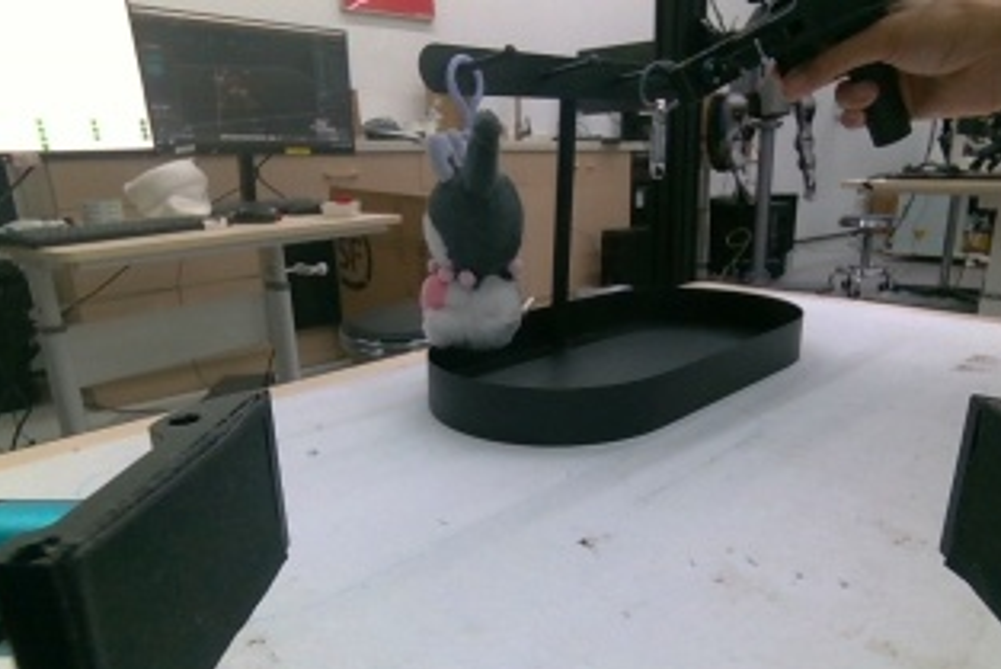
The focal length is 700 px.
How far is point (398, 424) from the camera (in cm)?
37.0
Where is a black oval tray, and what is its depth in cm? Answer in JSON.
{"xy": [615, 360], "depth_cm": 47.6}
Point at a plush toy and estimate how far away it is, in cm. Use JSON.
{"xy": [474, 212], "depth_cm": 36.5}
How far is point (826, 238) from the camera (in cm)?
385.9
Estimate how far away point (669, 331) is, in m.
0.55
